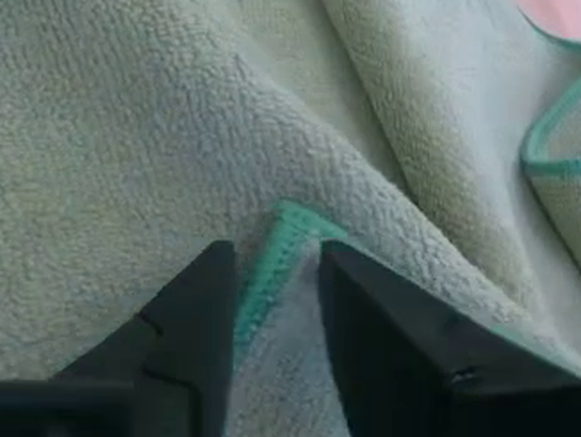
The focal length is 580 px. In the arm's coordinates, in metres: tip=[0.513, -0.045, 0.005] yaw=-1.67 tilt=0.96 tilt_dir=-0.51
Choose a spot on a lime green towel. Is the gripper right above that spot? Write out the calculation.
Lime green towel: at (43, 59)
Spot straight below the gripper: (272, 263)
Offset right in the image ≈ -0.047 m
Offset up in the image ≈ 0.037 m
Image right, in the arm's axes = (cos(yaw), sin(yaw)) = (cos(-1.67), sin(-1.67)) = (-0.099, -0.995)
Image up, in the arm's axes = (-sin(yaw), cos(yaw)) = (0.995, -0.099)
Move = offset right × image right + offset up × image up = -0.047 × (-0.099, -0.995) + 0.037 × (0.995, -0.099) = (0.041, 0.043) m
Goal = tip + move = (0.513, -0.045) + (0.041, 0.043) = (0.554, -0.002) m
Length of the move = √(0.041² + 0.043²) = 0.059 m
Lined up (within 0.02 m)? 0.059 ≥ 0.02, so no
